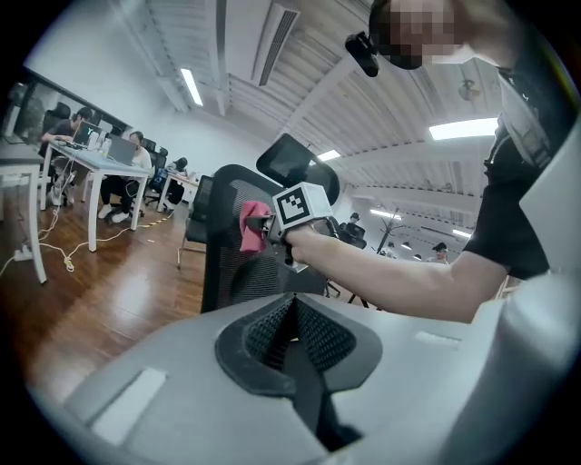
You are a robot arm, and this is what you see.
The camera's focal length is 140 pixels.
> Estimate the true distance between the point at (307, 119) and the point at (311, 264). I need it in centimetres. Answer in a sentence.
The vector from the point at (307, 119) to the point at (311, 264) has a length of 322.6 centimetres.
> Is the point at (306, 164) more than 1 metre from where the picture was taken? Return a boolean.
false
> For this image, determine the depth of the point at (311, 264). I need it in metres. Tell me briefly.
The depth of the point at (311, 264) is 0.224 metres.
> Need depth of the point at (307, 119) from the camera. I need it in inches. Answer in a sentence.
From the viewpoint of this photo, the point at (307, 119) is 94.5 inches away.
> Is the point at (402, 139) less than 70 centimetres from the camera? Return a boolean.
false
